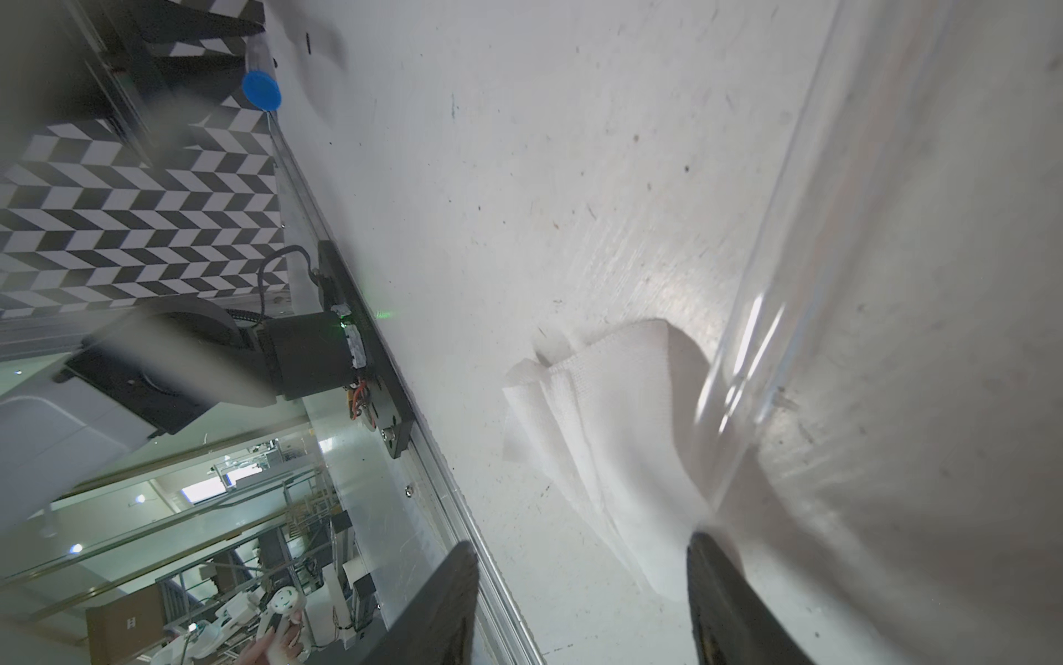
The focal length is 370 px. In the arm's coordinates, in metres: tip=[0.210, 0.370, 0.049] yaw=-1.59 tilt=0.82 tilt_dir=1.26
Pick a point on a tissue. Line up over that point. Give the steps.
Tissue: pixel (610, 415)
Going straight down, the gripper lands at: (636, 496)
Gap right in the image ≈ -0.010 m
Gap up in the image ≈ 0.023 m
Image right, in the arm's axes = (cos(yaw), sin(yaw)) = (cos(-1.59), sin(-1.59)) = (-0.019, -1.000)
Image up, in the arm's axes = (-sin(yaw), cos(yaw)) = (1.000, -0.019)
Move = gap right × image right + gap up × image up = -0.010 × (-0.019, -1.000) + 0.023 × (1.000, -0.019) = (0.023, 0.010) m
New position = tip + move = (0.210, 0.370) + (0.023, 0.010) = (0.233, 0.380) m
Distance to move = √(0.023² + 0.010²) = 0.025 m
Lined up before the move (within 0.02 m)? 0.025 ≥ 0.02, so no
